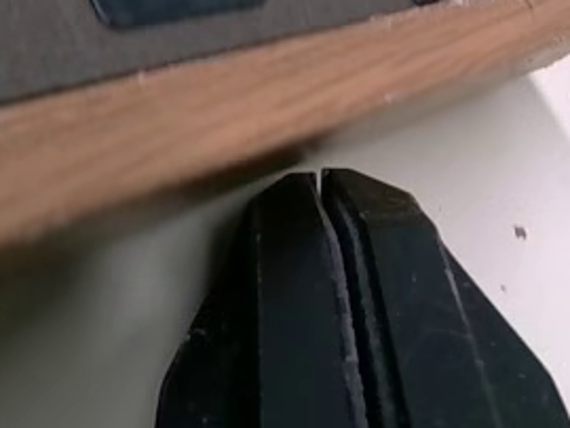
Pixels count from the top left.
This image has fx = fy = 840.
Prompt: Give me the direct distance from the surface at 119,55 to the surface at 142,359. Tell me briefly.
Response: Straight-line distance, the surface at 119,55 to the surface at 142,359: 34 mm.

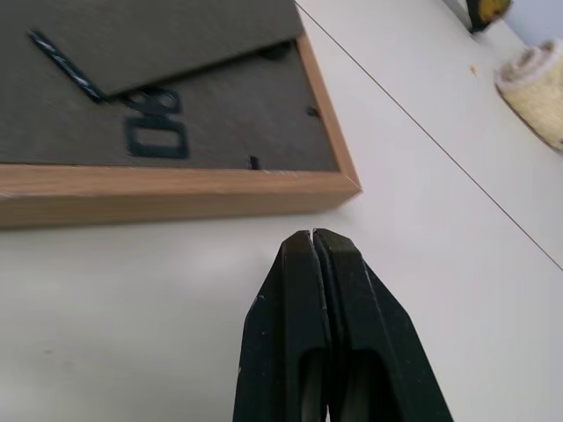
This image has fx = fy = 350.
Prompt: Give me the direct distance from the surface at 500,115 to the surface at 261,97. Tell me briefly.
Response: Straight-line distance, the surface at 500,115 to the surface at 261,97: 314 mm.

